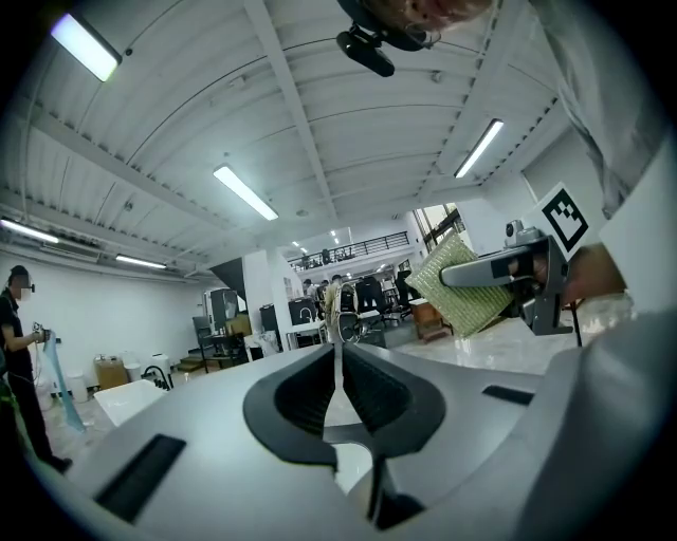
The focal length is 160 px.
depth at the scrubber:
0.16 m
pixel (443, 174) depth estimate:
2.22 m
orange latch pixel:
can't see any orange latch
